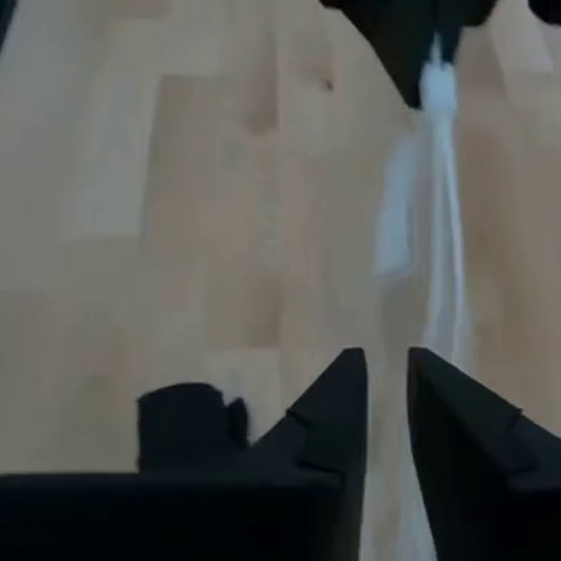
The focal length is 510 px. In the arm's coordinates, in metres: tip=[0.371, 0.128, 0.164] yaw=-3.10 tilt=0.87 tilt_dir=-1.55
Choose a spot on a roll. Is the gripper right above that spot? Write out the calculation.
Roll: pixel (189, 421)
Going straight down, the gripper lands at: (348, 479)
Error right in the picture ≈ -0.073 m
Error up in the picture ≈ 0.018 m
Picture right, in the arm's axes = (cos(yaw), sin(yaw)) = (cos(-3.10), sin(-3.10)) = (-0.999, -0.042)
Picture up, in the arm's axes = (-sin(yaw), cos(yaw)) = (0.042, -0.999)
Move = error right * picture right + error up * picture up = -0.073 * (-0.999, -0.042) + 0.018 * (0.042, -0.999) = (0.074, -0.015) m
Target = tip + move = (0.371, 0.128) + (0.074, -0.015) = (0.445, 0.113) m
Length of the move = sqrt(0.074^2 + (-0.015)^2) = 0.076 m
Lined up (within 0.02 m)? 0.076 >= 0.02, so no
